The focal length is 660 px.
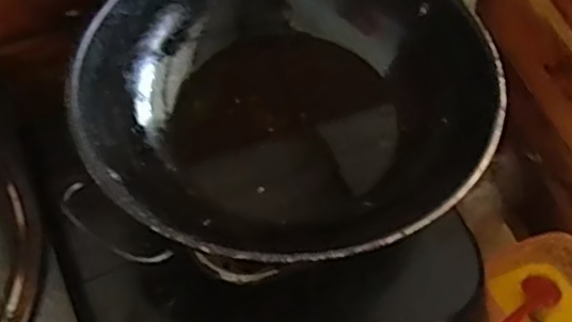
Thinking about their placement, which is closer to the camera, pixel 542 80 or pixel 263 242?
pixel 263 242

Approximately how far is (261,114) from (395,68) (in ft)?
0.406

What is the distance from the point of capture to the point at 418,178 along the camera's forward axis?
51.8cm

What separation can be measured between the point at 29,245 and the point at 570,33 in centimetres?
44.5

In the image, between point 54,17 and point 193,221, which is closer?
point 193,221

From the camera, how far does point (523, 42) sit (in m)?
0.585

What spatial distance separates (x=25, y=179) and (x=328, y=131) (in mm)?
252

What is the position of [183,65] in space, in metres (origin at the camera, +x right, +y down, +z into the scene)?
(-0.079, -0.073, 0.501)

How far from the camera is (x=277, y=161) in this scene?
55.0cm

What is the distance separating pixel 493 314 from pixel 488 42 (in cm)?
22.9

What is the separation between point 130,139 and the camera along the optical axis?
51.3 cm

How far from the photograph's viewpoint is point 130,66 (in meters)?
0.540

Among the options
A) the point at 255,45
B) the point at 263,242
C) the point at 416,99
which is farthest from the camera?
the point at 255,45

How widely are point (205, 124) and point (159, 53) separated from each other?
0.277ft

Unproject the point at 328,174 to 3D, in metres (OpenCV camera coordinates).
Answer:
(0.034, 0.011, 0.538)

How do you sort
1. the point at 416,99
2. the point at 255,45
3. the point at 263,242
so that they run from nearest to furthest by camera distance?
the point at 263,242 < the point at 416,99 < the point at 255,45

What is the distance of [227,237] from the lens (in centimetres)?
48.3

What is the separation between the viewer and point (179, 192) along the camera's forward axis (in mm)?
508

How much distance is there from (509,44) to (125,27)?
0.344 metres

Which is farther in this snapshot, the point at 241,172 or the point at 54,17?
the point at 54,17

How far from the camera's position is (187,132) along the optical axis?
55.1 cm

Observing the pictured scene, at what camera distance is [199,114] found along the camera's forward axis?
1.858 ft

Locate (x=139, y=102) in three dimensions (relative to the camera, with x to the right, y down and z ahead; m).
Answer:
(-0.109, -0.043, 0.484)
